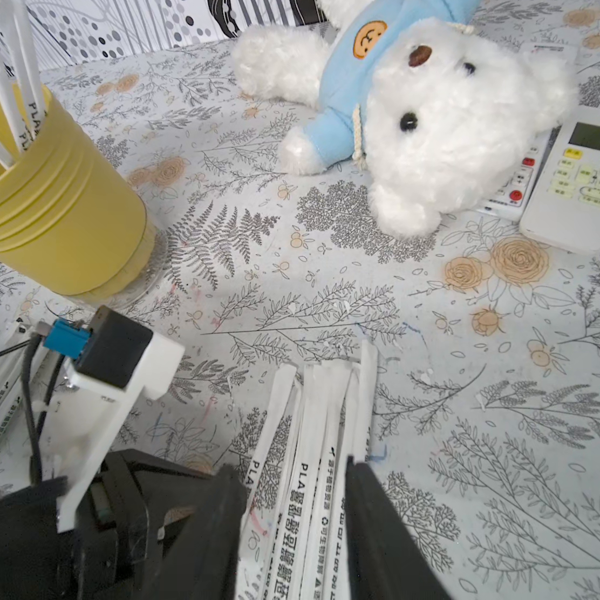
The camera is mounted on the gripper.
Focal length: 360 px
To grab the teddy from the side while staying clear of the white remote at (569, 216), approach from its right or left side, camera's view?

left

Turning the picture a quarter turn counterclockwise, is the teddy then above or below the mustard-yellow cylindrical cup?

above

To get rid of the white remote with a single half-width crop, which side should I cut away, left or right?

right

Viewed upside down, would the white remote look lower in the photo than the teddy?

no

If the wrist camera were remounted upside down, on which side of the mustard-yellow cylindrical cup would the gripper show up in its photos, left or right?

left

